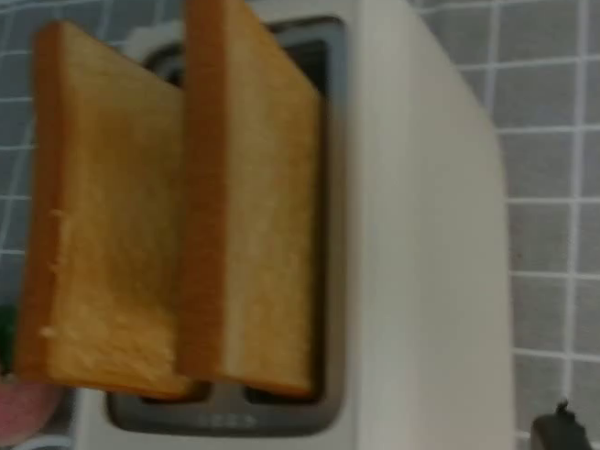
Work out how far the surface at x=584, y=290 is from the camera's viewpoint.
~39.5 centimetres
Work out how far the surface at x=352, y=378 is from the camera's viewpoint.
~25.3 centimetres
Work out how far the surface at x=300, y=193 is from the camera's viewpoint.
~27.2 centimetres
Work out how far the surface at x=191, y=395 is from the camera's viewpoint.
~27.1 centimetres
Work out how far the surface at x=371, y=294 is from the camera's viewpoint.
~26.6 centimetres
